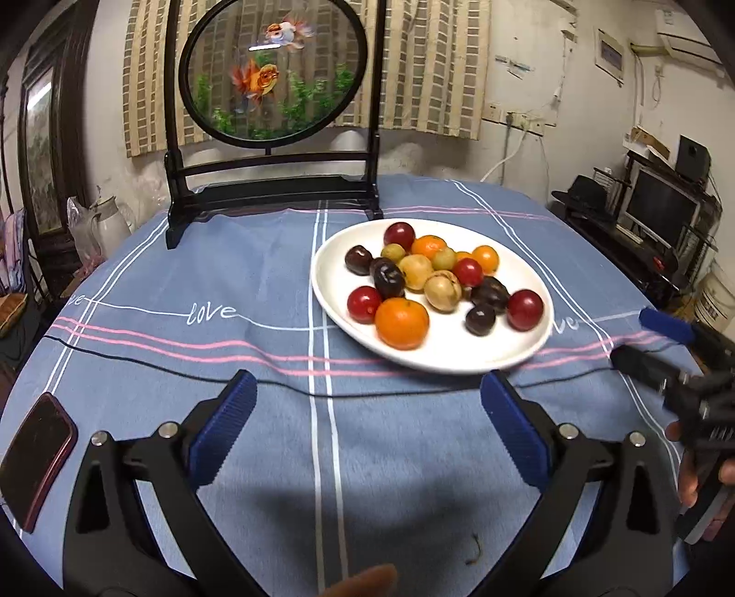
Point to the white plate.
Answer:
[460,358]

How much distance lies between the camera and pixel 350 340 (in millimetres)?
244

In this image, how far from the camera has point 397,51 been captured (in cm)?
70.8

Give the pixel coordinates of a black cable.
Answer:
(337, 396)

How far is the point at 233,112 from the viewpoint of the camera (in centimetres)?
34.2

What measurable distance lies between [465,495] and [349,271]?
24.7cm

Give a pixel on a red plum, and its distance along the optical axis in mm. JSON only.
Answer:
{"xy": [525, 309], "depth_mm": 236}

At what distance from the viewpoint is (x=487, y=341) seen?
0.24 metres

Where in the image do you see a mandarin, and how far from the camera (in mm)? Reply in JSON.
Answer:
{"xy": [401, 323], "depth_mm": 215}

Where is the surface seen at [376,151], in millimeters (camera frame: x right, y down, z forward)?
(15, -227, 420)

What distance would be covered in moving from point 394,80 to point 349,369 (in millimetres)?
980

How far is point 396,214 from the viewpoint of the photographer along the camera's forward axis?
0.46m

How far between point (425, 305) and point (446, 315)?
0.02 meters

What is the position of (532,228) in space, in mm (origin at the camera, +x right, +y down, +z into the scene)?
(302, -114, 446)

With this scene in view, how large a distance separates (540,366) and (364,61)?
464 mm

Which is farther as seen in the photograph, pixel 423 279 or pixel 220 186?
pixel 220 186

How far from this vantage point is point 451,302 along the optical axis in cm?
25.7

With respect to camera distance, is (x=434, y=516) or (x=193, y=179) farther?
(x=193, y=179)

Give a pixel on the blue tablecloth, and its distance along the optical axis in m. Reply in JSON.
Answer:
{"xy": [257, 285], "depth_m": 0.297}

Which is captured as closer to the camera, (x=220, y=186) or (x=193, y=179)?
(x=220, y=186)

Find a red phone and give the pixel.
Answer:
(37, 459)

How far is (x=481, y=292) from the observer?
0.27m

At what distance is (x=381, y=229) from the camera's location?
0.36 metres
